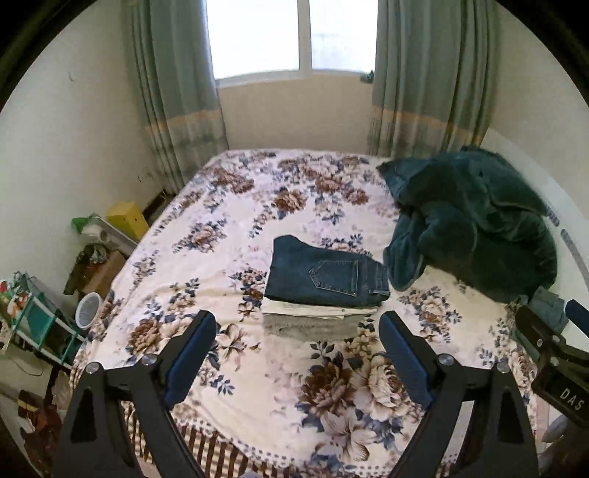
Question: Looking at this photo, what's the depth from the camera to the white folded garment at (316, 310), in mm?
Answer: 562 millimetres

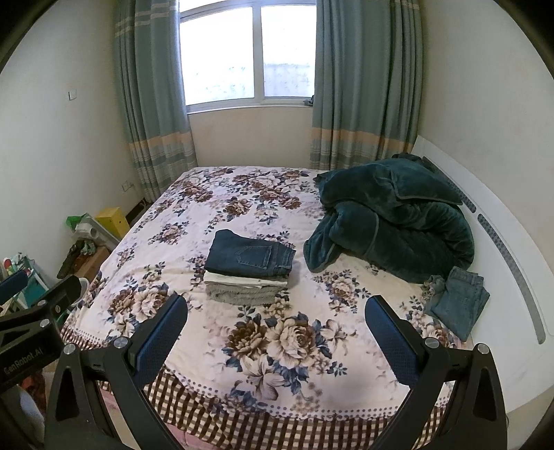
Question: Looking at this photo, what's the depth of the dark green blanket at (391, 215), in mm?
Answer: 845 millimetres

